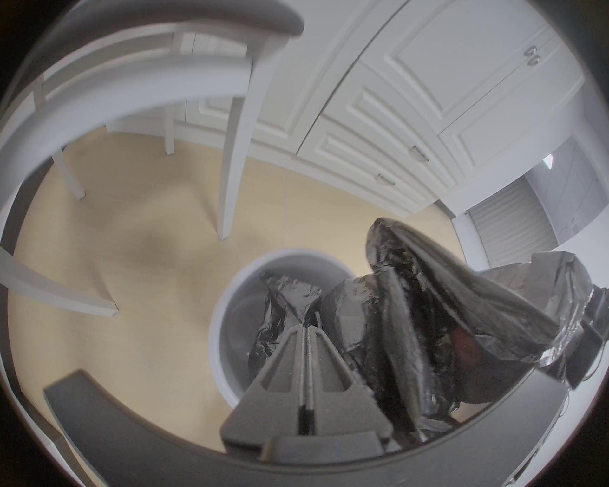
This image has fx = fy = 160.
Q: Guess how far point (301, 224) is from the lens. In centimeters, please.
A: Approx. 54.7 cm.
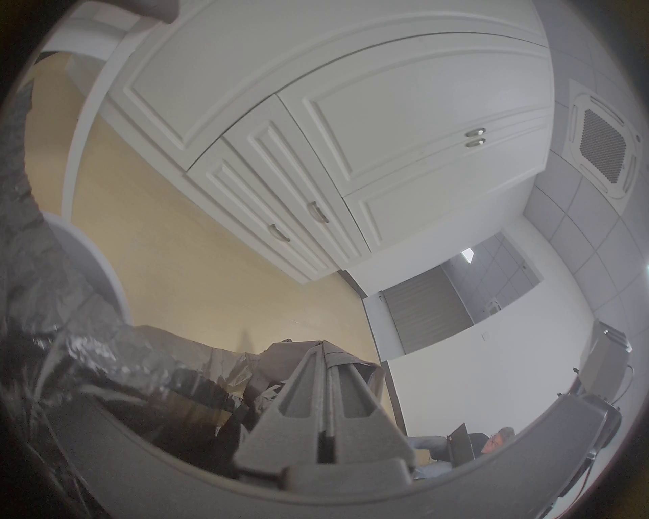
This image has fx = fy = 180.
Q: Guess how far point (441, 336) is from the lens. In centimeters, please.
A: Approx. 435.9 cm.
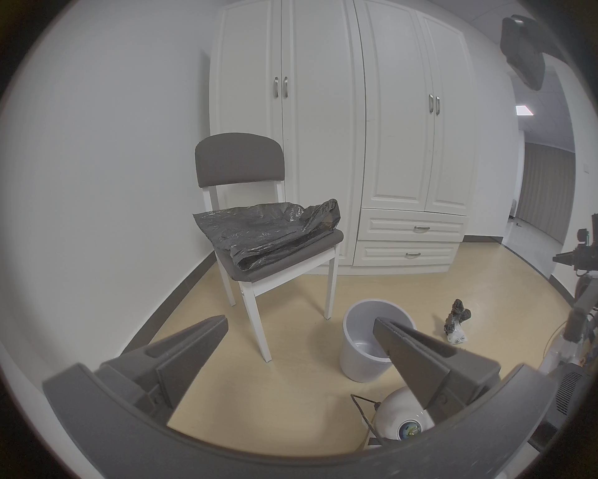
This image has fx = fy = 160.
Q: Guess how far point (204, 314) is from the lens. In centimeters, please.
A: Approx. 71.9 cm.
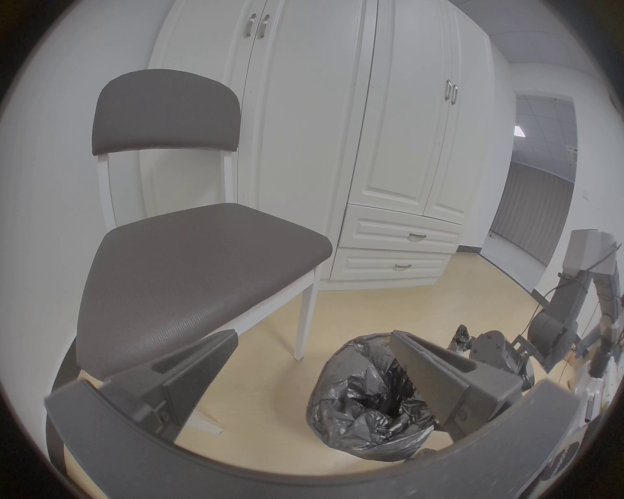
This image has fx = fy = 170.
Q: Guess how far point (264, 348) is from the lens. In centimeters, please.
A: Approx. 51.6 cm.
